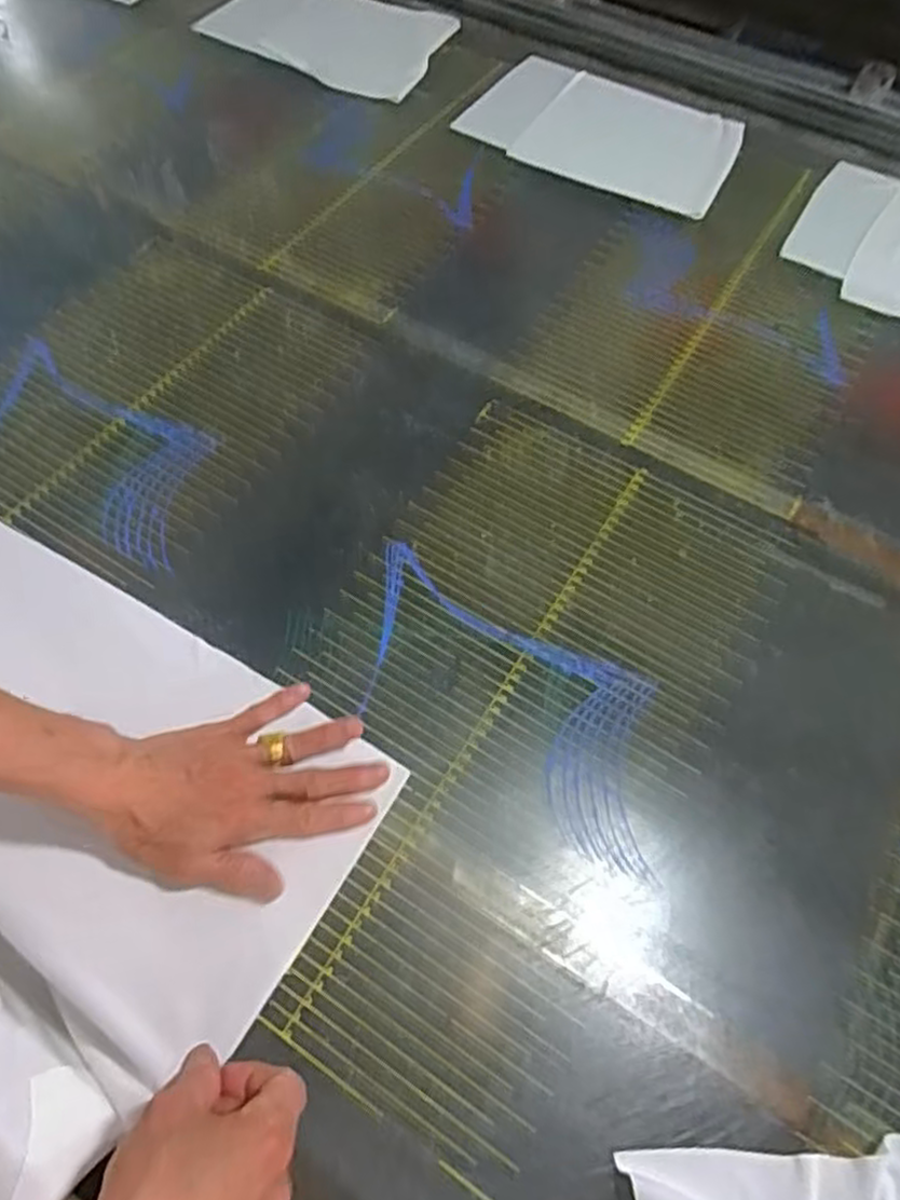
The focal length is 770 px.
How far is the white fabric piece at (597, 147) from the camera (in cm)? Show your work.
Edge pixels: (480, 95), (728, 175)
Actual size: about 30.6 cm
Size in pixels = sqrt((728 - 480)^2 + (175 - 95)^2) = 261 px
Depth = focal length * actual size / size in pixels = 770 * 30.6 / 261 = 90.3 cm
